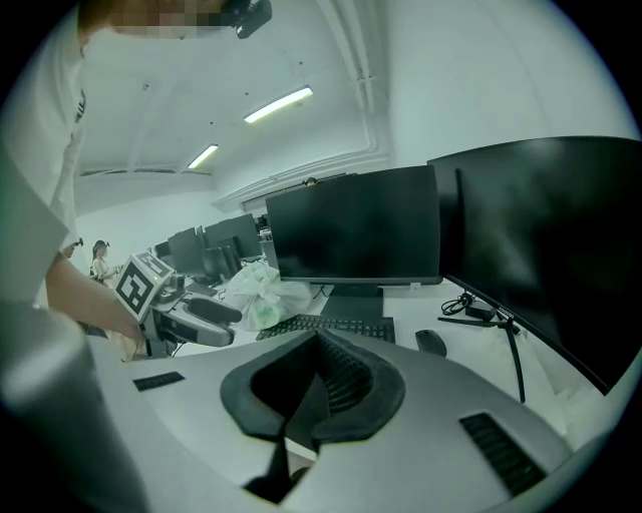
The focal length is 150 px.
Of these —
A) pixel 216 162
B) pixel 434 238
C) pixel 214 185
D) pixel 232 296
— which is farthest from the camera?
pixel 214 185

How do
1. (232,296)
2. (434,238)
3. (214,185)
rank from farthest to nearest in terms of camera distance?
(214,185)
(232,296)
(434,238)

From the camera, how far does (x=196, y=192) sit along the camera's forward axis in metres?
3.627

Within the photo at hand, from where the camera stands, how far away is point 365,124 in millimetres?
2228

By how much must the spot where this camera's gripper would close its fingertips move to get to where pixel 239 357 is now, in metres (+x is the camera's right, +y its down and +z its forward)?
(-0.032, -0.003, -0.047)

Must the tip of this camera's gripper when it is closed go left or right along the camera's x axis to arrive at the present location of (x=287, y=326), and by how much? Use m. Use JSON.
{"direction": "left", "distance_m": 0.104}

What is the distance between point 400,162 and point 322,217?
8.625 ft

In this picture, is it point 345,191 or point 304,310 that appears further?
point 304,310

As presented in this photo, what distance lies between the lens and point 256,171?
3428 mm

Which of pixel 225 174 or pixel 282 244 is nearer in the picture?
pixel 282 244

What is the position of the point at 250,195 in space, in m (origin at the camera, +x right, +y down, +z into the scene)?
(-2.072, -1.711, 4.072)

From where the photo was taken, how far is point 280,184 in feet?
12.092

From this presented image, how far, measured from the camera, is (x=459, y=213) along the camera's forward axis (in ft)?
1.082

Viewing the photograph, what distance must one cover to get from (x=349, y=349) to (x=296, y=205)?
18.38 inches

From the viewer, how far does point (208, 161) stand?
341.8cm

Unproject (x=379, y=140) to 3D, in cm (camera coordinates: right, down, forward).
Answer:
(116.2, -223.3, 247.0)

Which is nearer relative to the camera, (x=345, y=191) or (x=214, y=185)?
(x=345, y=191)

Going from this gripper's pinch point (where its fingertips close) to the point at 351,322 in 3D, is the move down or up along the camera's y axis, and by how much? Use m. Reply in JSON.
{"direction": "down", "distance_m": 0.156}

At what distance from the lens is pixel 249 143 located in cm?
315.6

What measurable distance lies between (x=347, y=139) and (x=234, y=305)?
3.327m

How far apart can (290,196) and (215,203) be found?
5156 millimetres

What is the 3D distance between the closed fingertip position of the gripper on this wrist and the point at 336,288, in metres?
0.516

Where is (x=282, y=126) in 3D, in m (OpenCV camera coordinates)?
(-0.866, -2.881, 2.783)

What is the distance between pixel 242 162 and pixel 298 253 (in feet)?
14.114

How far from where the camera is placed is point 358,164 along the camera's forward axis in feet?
9.828

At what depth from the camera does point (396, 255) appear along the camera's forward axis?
408 mm

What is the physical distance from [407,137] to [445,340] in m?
2.146
